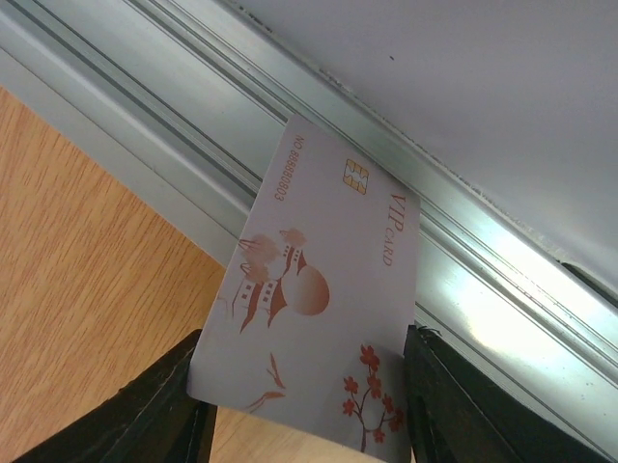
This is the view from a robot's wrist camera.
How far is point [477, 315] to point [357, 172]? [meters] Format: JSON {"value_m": 0.064}
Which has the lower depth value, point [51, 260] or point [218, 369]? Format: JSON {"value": "point [218, 369]"}
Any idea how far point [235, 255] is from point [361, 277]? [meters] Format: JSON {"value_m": 0.031}
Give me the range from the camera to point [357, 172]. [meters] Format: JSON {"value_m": 0.113}
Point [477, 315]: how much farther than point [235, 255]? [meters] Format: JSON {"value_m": 0.046}
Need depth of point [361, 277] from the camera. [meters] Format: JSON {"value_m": 0.093}
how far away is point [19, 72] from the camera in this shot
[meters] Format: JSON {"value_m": 0.102}
